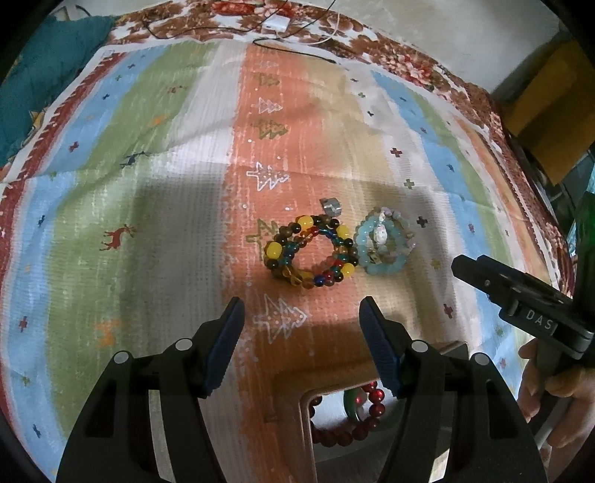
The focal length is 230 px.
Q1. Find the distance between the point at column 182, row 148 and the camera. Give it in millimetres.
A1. 197 millimetres

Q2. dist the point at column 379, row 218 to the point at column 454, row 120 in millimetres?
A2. 606 millimetres

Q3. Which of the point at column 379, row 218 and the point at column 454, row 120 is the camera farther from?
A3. the point at column 454, row 120

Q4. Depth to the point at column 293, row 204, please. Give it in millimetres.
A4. 217 millimetres

